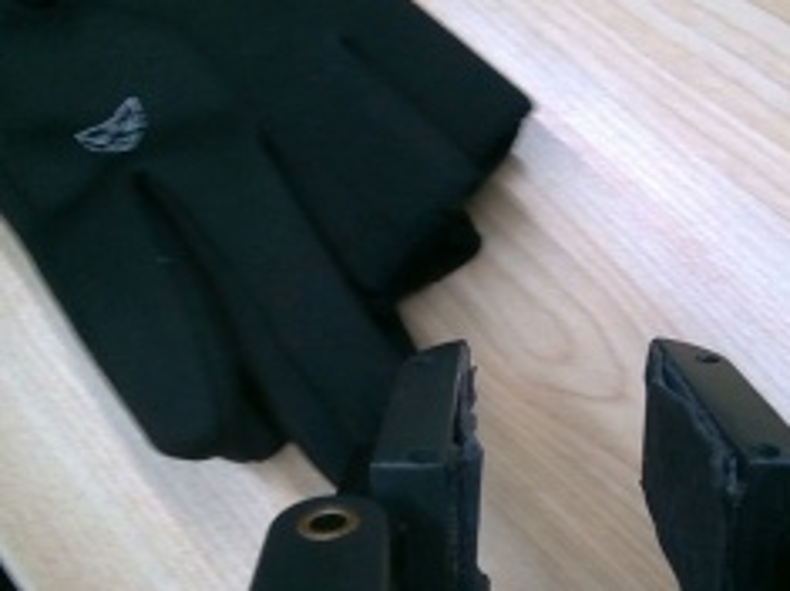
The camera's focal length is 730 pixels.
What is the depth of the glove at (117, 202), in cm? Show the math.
Real size ≈ 5.6 cm
Opposite edges: (34, 261), (243, 114)
Apparent size = √((243 − 34)² + (261 − 114)²) = 256 px
Distance from the camera = focal length × real size / apparent size = 730 × 5.6 / 256 = 16.0 cm
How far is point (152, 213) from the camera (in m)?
0.158
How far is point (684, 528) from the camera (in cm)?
8.9
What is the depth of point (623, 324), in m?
0.157
